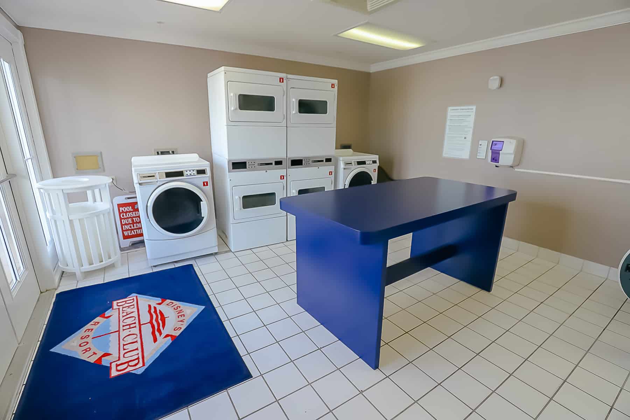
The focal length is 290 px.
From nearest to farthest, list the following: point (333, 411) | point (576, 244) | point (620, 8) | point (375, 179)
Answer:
point (333, 411) < point (620, 8) < point (576, 244) < point (375, 179)

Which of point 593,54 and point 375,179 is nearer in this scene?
point 593,54

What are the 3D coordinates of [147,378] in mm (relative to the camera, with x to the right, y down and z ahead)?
(-1009, 1017, 1761)

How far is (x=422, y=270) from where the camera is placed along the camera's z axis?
8.79 ft

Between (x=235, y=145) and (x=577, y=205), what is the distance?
3684 millimetres

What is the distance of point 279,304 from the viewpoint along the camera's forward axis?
2494 mm

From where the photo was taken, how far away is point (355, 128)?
17.0 feet

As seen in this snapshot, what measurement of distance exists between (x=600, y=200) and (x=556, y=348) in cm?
177

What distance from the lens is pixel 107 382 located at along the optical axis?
1.73 m

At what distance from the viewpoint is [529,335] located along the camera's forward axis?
2178 mm

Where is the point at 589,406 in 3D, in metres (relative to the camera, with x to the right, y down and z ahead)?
(1.53, 1.09, 1.62)

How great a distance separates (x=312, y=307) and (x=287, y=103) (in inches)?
91.1

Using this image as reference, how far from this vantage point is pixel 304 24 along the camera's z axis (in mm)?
3023

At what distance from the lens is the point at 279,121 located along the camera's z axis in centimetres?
341

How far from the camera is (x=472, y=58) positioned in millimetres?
3676

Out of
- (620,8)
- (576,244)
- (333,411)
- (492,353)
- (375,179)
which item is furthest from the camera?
(375,179)

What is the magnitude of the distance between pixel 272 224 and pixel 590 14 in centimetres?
377

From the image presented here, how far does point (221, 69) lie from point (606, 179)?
399cm

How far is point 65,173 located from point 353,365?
3524mm

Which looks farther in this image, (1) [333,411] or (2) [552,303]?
(2) [552,303]

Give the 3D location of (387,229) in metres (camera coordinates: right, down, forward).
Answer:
(0.39, 0.10, 1.56)

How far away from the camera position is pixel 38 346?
200 cm

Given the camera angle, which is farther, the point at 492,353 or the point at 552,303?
the point at 552,303
